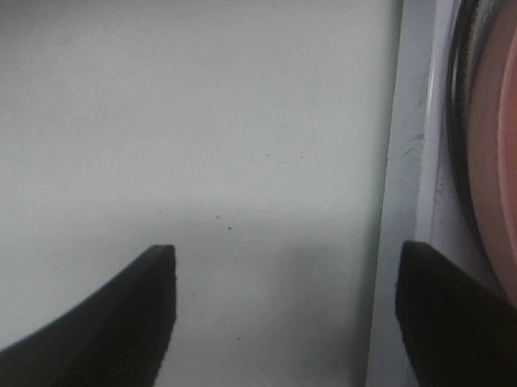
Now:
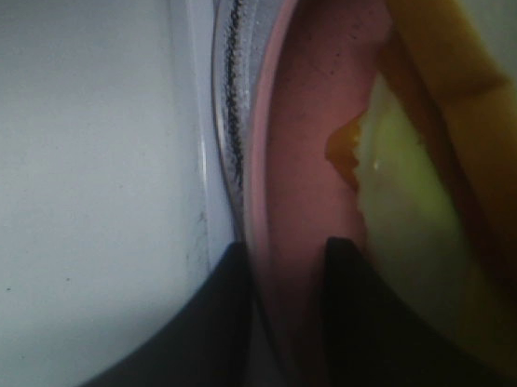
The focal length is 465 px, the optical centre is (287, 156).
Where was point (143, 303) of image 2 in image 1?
[343, 190]
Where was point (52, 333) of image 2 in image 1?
[291, 195]
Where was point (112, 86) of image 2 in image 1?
[347, 39]
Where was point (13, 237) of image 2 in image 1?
[278, 130]
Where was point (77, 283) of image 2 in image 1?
[308, 168]
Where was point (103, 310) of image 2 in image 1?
[320, 188]
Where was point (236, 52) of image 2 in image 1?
[469, 42]
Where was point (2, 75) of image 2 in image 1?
[285, 20]
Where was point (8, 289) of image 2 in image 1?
[271, 162]
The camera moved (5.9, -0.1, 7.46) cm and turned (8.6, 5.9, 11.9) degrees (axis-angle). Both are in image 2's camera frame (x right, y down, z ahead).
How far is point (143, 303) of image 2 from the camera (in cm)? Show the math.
Same point in image 1: (343, 190)
Lens distortion: small
With the camera's turn undone = (343, 190) rotated by (-8.6, -5.9, -11.9) degrees = (309, 253)
Disparity in x = 309 - 143 = 166 px
Pixels from centre = 309 - 287 = 22 px
Depth = (focal length * move right - pixels from centre * move ahead) / disparity = (465 * 5.9 - 22 * 7.46) / 166 = (2743.5 - 164.12) / 166 = 2579.38 / 166 = 15.5 cm
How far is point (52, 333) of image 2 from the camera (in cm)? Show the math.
Same point in image 1: (291, 195)
Lens distortion: small
With the camera's turn undone = (291, 195) rotated by (-8.6, -5.9, -11.9) degrees = (258, 270)
Disparity in x = 258 - 52 = 206 px
Pixels from centre = 258 - 287 = -29 px
Depth = (focal length * move right - pixels from centre * move ahead) / disparity = (465 * 5.9 - (-29) * 7.46) / 206 = (2743.5 - (-216.34)) / 206 = 2959.84 / 206 = 14.4 cm
